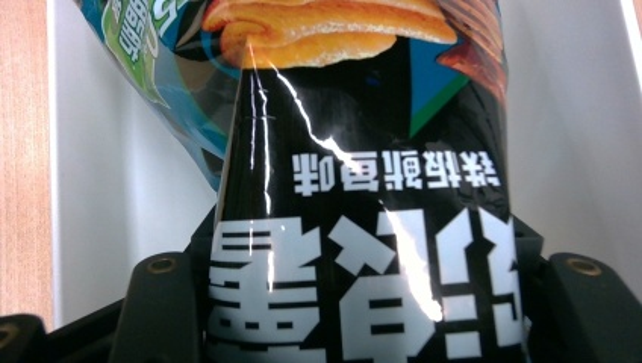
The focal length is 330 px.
Comparing the point at <597, 230> and the snack bag seen at <356, 227>, the more distant object is the point at <597, 230>.
Between the point at <109, 174> and the point at <461, 83>, the one closer to the camera is the point at <461, 83>.
The depth at the point at <371, 139> is 60 millimetres.
The straight-line distance between the snack bag seen at <356, 227> and the point at <371, 139> is 16 millimetres.
The distance between the lens and the point at <70, 136> is 132 millimetres.
The range from the camera to the point at <31, 59> is 153 millimetres.
The depth at the point at <512, 24> is 148 millimetres.
